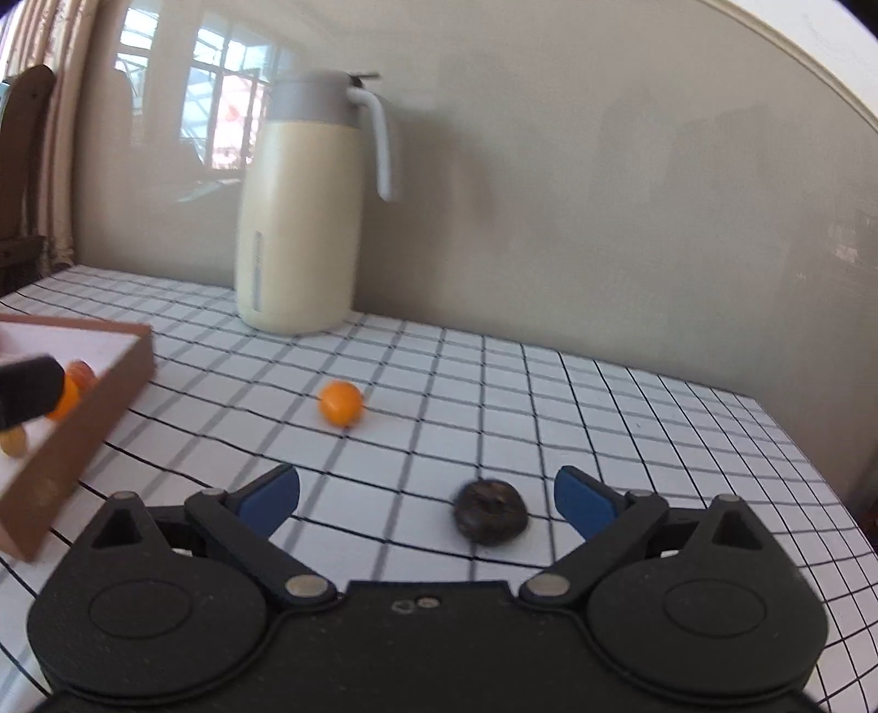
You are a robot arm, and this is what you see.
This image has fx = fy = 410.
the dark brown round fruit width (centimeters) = 3.9
